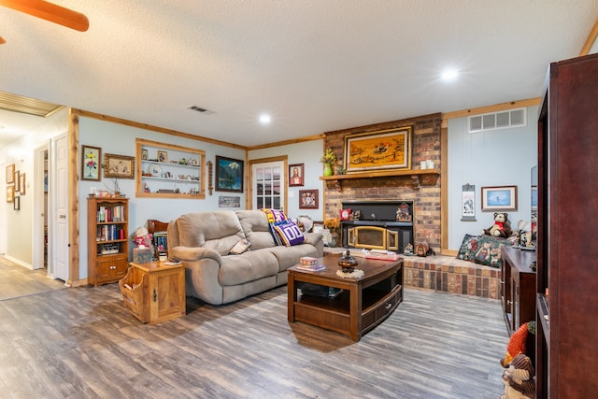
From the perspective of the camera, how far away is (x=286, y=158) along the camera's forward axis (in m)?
6.44

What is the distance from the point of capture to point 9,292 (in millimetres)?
3830

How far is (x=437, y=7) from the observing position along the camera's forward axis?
205 centimetres

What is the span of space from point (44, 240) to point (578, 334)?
23.2 feet

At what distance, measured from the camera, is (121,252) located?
14.8ft

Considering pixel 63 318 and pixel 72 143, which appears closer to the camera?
pixel 63 318

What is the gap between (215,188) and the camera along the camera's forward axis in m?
6.30

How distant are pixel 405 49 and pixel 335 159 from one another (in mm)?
3004

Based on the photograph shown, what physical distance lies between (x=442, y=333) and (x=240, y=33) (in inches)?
117

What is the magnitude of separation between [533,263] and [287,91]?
2.90m

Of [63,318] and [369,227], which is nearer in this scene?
[63,318]

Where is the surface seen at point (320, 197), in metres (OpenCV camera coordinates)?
(0.43, -0.04, 5.91)

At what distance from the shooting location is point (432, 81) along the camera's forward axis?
131 inches

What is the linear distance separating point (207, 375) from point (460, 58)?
3.32m

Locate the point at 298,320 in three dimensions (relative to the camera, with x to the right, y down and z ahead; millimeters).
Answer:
(-4, 1117, 2803)

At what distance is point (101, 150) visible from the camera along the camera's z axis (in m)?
4.52

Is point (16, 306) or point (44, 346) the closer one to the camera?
point (44, 346)

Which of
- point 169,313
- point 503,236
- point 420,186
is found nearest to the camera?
point 169,313

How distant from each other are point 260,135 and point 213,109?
1.73 metres

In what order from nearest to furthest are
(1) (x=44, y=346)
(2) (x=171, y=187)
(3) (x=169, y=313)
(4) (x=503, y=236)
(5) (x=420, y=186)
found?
1. (1) (x=44, y=346)
2. (3) (x=169, y=313)
3. (4) (x=503, y=236)
4. (5) (x=420, y=186)
5. (2) (x=171, y=187)

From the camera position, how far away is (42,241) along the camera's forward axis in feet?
17.2

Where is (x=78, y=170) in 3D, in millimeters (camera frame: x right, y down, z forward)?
(-3089, -407, 4246)

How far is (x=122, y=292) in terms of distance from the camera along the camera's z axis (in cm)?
312
